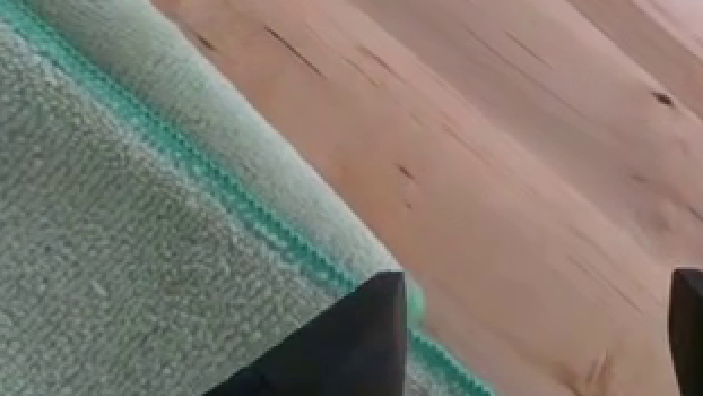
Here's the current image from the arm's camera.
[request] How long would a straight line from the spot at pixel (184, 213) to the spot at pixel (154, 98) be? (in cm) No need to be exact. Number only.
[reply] 3
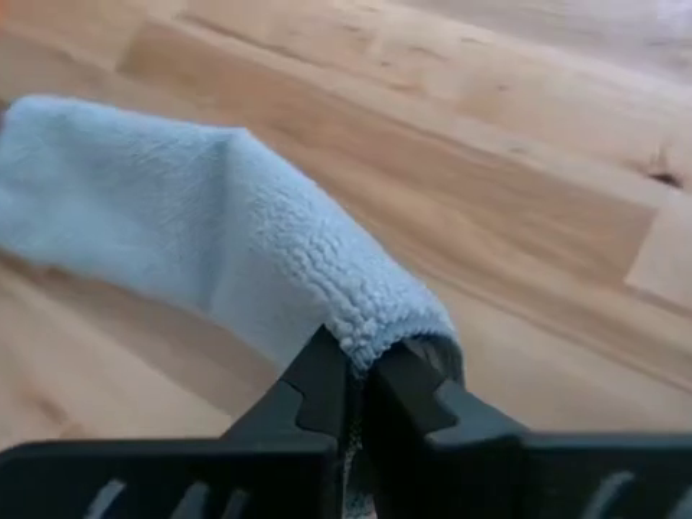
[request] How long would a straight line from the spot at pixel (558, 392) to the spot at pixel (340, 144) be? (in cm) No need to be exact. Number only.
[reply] 15
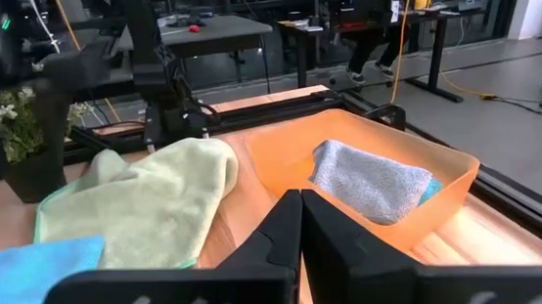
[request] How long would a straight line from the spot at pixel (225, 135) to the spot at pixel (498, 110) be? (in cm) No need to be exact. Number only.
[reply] 295
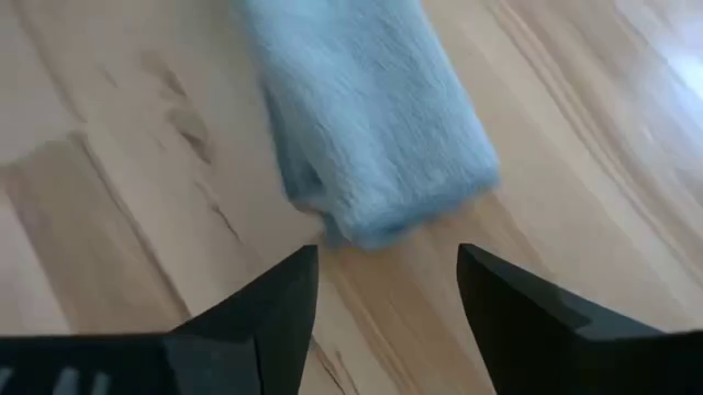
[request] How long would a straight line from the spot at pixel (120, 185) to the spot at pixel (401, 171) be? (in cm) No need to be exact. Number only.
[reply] 13
